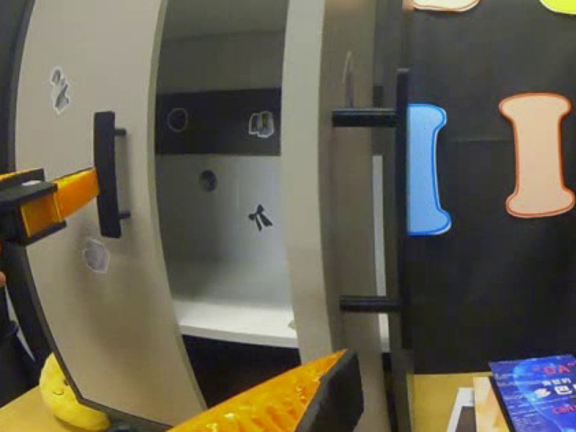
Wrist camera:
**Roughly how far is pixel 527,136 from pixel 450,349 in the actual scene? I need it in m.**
~0.300 m

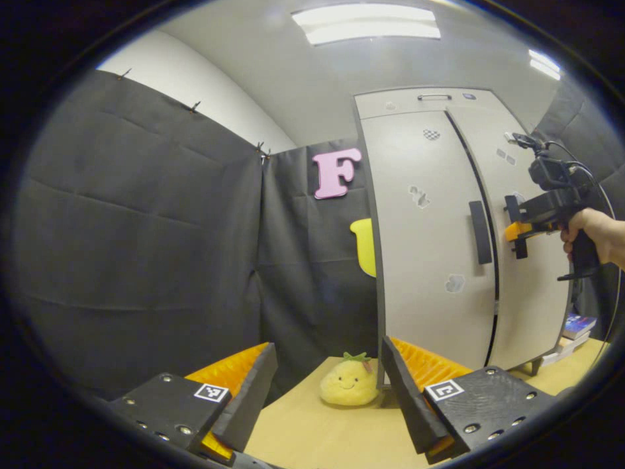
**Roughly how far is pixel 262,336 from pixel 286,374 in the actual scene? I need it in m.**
~0.324 m

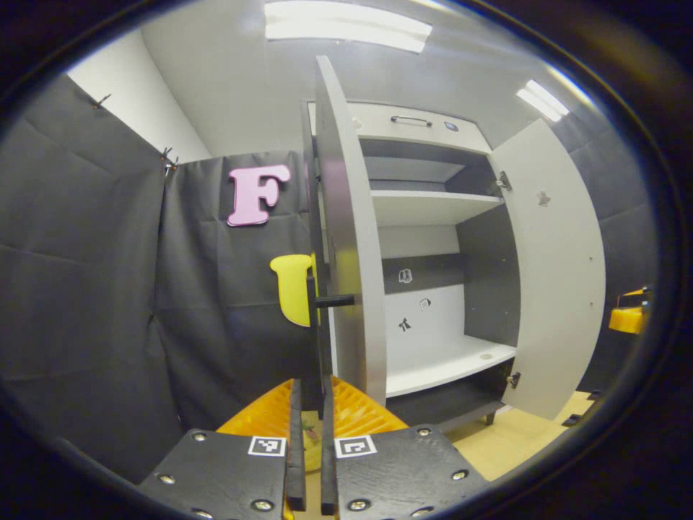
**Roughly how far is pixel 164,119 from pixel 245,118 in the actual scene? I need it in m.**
~0.823 m

